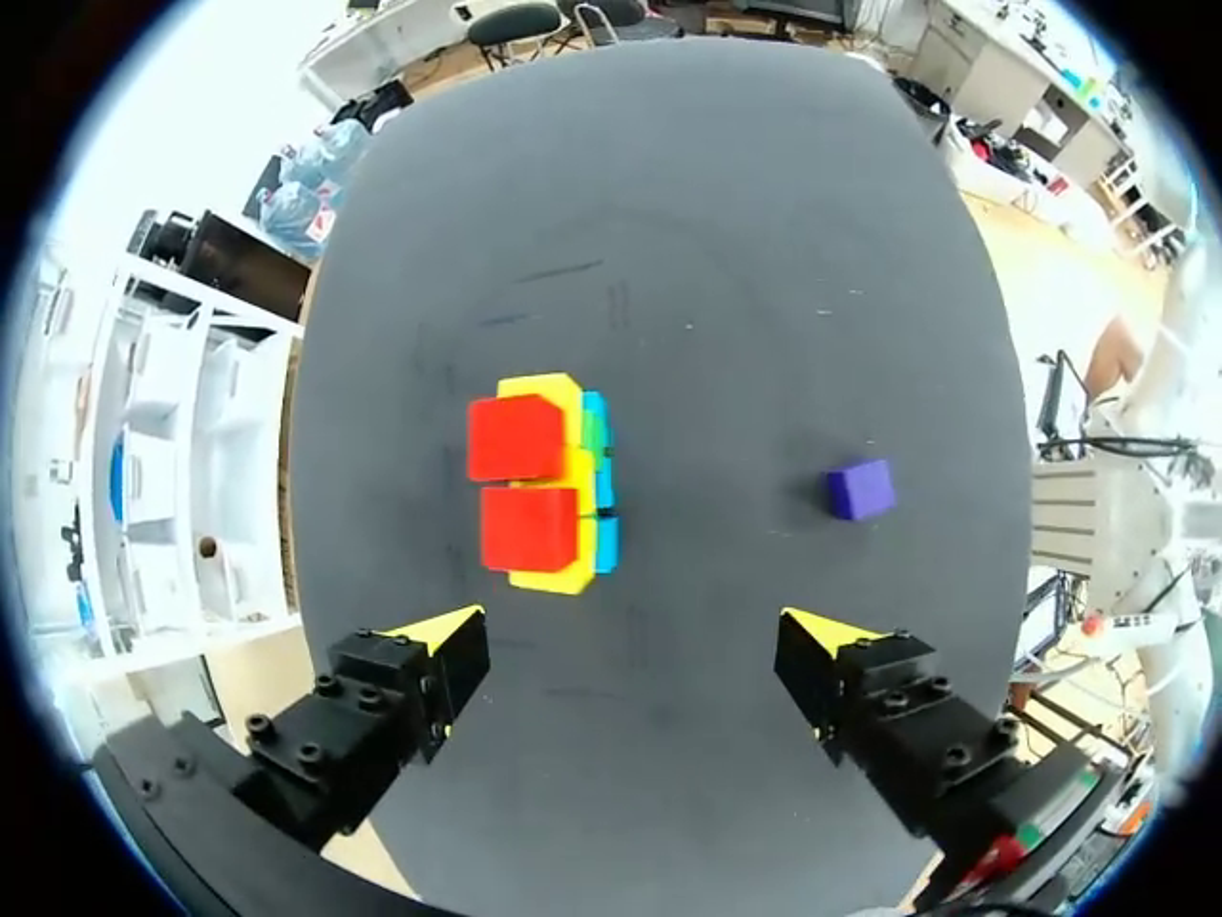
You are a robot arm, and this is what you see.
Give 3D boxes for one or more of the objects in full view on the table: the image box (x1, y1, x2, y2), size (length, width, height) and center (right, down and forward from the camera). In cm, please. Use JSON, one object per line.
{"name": "purple cube", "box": [827, 458, 895, 522], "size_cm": [3.5, 3.2, 3.1], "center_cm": [14.7, 1.8, 20.9]}

